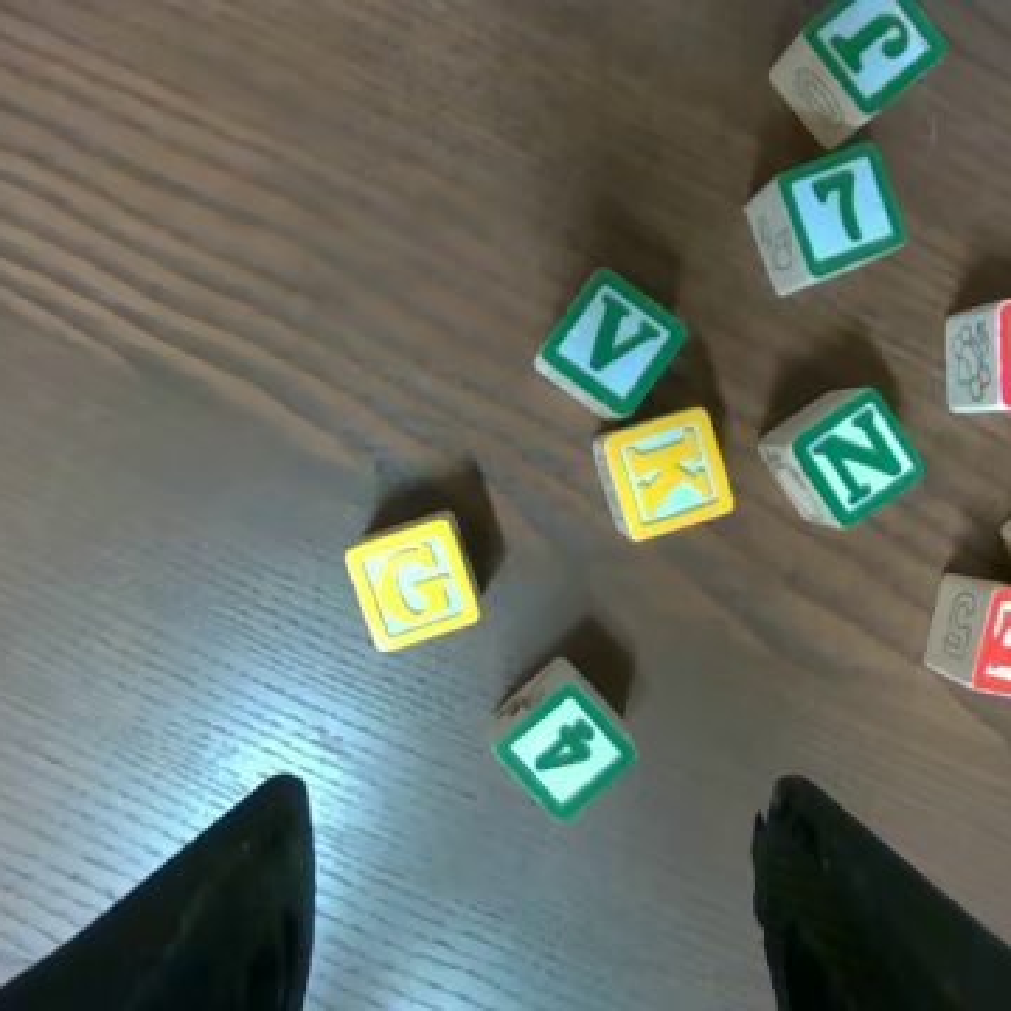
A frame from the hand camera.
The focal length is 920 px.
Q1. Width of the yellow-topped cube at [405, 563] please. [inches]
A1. About 1.2 in, judging by the image.

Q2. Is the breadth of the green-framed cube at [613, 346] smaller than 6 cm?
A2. Yes.

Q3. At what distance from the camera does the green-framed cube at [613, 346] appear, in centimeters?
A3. That's 24.6 cm.

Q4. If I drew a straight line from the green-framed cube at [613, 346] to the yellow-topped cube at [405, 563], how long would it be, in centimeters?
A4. Close to 8.1 cm.

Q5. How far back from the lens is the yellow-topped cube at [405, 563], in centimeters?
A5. I'd say 24.7 cm.

